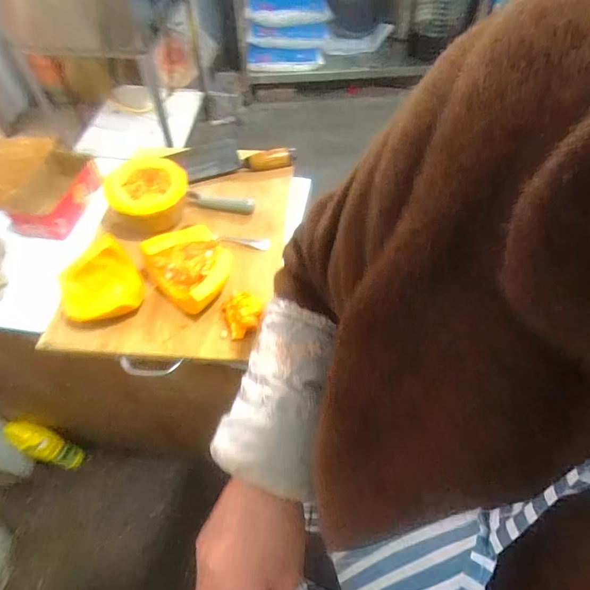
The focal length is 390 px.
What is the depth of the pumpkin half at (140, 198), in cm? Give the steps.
Opposite edges: (103, 187), (188, 187)
Real size ≈ 13.6 cm
Apparent size = 188 − 103 = 85 px
Distance = focal length × real size ÷ apparent size = 390 × 13.6 ÷ 85 = 62.4 cm
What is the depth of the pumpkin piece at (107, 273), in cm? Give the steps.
Opposite edges: (102, 234), (102, 321)
Real size ≈ 12.0 cm
Apparent size = 321 − 234 = 87 px
Distance = focal length × real size ÷ apparent size = 390 × 12.0 ÷ 87 = 53.8 cm
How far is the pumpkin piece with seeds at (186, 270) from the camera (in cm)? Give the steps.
Opposite edges: (143, 241), (206, 309)
Real size ≈ 13.0 cm
Apparent size = √((206 − 143)² + (309 − 241)²) = 93 px
Distance = focal length × real size ÷ apparent size = 390 × 13.0 ÷ 93 = 54.5 cm
